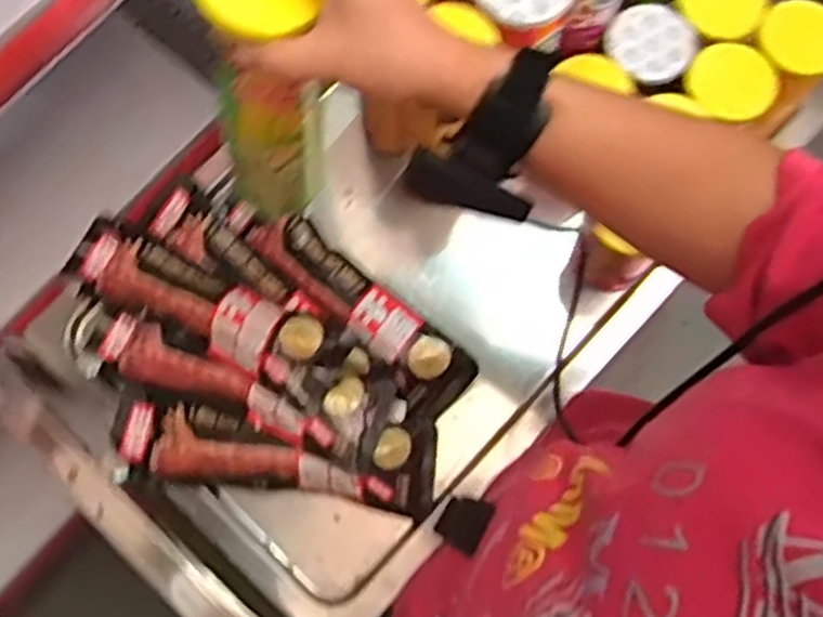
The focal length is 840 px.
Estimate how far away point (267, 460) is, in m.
0.68
